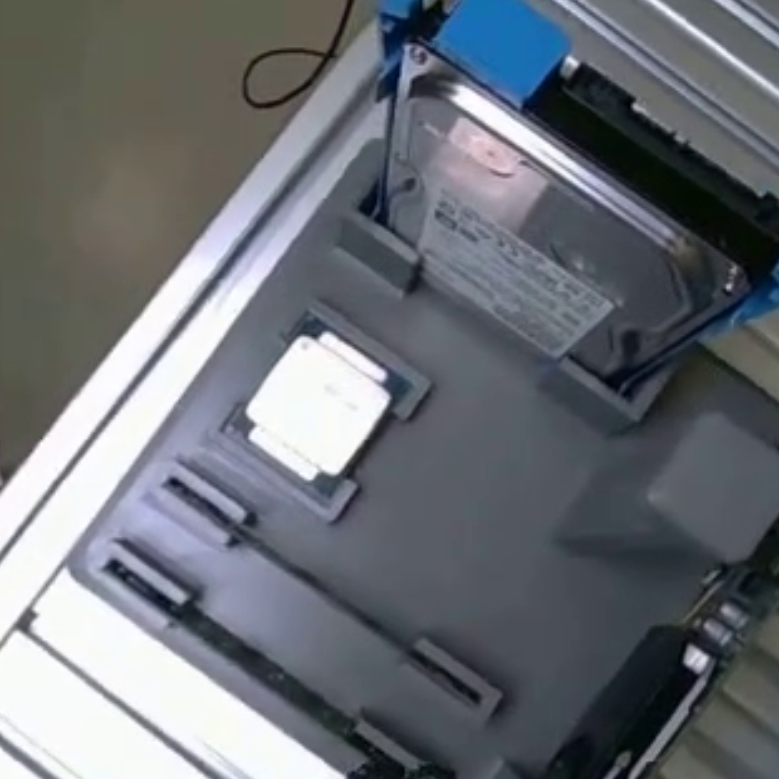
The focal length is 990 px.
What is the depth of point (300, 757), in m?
0.373
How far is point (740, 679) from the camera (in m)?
0.375
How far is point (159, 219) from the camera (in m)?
1.237
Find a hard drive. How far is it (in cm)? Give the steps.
Pixel: (556, 212)
Edge pixels: (398, 100), (720, 315)
Size in pixels = sqrt((720 - 398)**2 + (315 - 100)**2) = 387 px
Physical size ~ 9.8 cm
Depth = focal length * physical size / size in pixels = 990 * 9.8 / 387 = 25.1 cm
